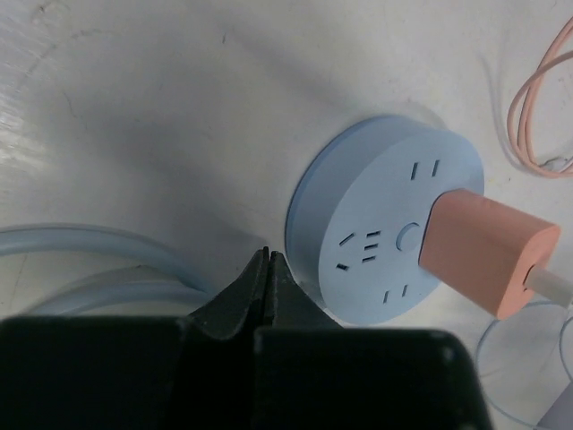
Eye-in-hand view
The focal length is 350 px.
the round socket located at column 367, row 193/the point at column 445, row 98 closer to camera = The round socket located at column 367, row 193
